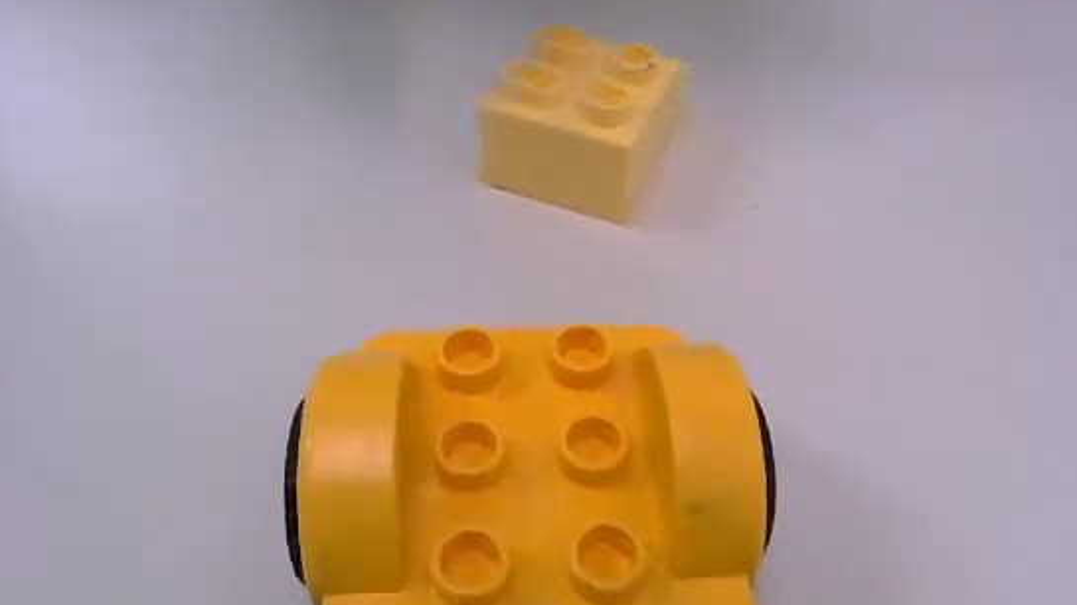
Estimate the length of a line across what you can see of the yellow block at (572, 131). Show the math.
Actual size ≈ 3.7 cm
Edge pixels: (553, 201), (599, 40)
Apparent size = √((599 - 553)² + (201 - 40)²) = 167 px
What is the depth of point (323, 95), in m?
0.191
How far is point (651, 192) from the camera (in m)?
0.172
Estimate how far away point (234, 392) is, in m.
0.135
